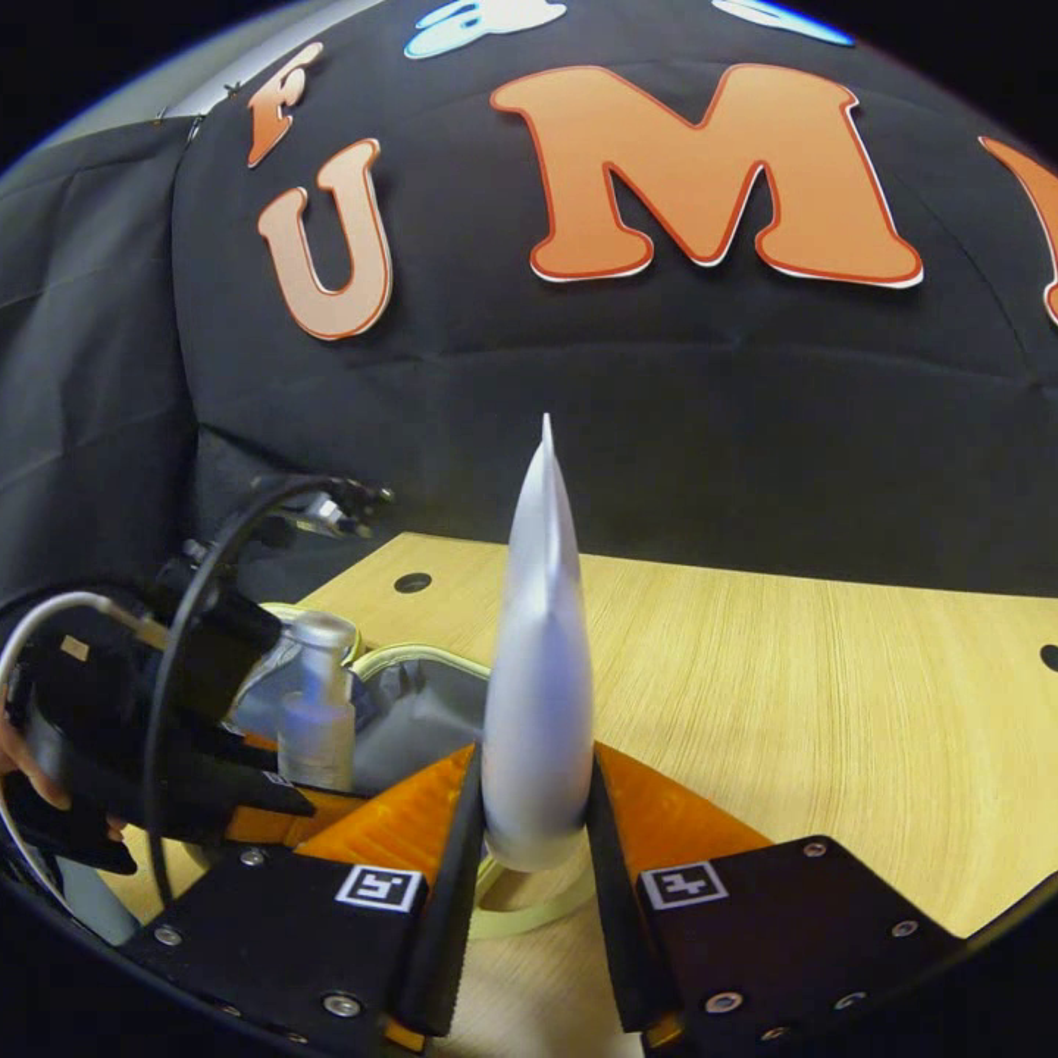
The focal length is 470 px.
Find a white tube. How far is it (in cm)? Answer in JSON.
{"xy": [537, 729], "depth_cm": 10.2}
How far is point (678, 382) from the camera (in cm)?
43.3
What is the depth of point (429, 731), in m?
0.382
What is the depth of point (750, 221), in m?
0.289
